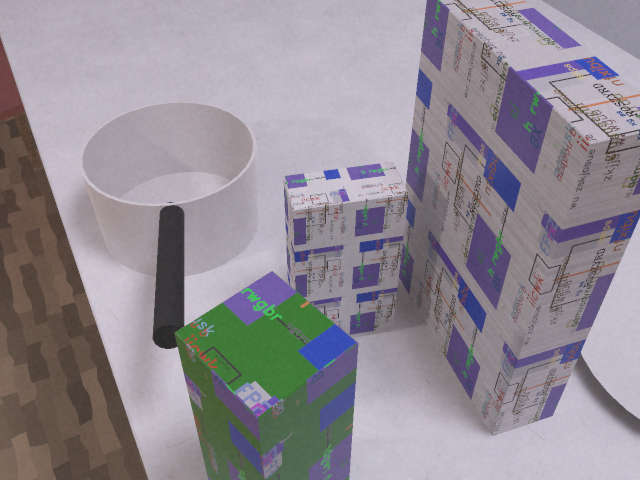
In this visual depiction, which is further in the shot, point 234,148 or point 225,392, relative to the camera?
point 234,148

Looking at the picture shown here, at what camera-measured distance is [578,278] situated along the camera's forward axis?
432 millimetres

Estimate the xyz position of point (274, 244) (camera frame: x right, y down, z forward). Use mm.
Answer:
(-47, 5, 707)

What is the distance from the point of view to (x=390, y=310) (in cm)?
60.3

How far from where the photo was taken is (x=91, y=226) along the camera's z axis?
72.6 centimetres

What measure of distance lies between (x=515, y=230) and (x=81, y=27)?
2.776 feet

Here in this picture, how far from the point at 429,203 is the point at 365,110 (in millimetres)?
355

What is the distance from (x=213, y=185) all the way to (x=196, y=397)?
0.40m

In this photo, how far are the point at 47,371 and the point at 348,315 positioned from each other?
1.19 meters

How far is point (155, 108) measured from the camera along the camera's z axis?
0.72 meters

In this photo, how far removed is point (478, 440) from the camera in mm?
546

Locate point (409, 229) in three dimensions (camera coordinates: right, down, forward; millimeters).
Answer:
(81, -9, 616)

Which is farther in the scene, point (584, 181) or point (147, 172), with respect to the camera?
point (147, 172)

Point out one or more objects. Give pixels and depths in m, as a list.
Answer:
- box (347, 243): 0.534 m

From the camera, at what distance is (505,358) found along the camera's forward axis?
494 mm

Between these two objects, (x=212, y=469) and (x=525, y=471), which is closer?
(x=212, y=469)

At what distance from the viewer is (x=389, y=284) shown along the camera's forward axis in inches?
22.78

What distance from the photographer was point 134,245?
0.65m
